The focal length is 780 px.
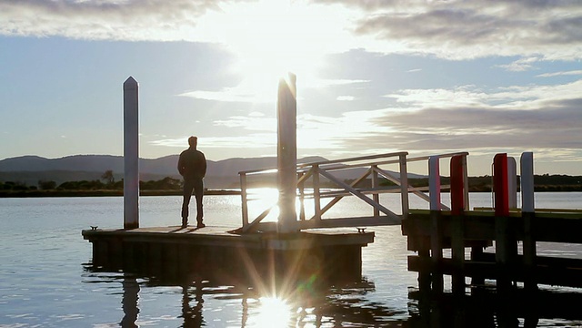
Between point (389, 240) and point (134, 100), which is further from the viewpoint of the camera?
point (389, 240)

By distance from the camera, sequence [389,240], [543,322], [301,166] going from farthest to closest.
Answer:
[389,240] → [301,166] → [543,322]

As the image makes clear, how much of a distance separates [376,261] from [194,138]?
24.6 ft

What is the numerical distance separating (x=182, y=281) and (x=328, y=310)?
16.3 feet

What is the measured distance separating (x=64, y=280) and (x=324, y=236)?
690cm

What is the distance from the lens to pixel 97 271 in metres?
20.0

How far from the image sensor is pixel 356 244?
1750cm

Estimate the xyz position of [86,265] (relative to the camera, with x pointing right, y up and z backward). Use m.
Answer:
(-5.87, -2.91, -22.30)

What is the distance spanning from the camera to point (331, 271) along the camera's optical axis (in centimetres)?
1719

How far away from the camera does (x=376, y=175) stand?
58.1ft

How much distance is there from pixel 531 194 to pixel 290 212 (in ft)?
15.9

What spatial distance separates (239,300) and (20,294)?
4.97 metres

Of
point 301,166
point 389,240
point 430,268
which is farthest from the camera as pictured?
point 389,240

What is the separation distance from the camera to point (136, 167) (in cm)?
2064

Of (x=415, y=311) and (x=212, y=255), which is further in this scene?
(x=212, y=255)

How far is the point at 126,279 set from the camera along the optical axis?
18.4 meters

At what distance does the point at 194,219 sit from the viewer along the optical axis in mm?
61938

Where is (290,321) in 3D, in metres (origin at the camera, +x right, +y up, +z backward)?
(-0.01, -2.60, -12.87)

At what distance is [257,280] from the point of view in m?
16.6

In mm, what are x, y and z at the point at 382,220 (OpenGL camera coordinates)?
(1881, -1151, -15961)

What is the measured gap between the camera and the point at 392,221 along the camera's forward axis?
15.7 meters

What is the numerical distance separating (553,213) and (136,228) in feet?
39.5
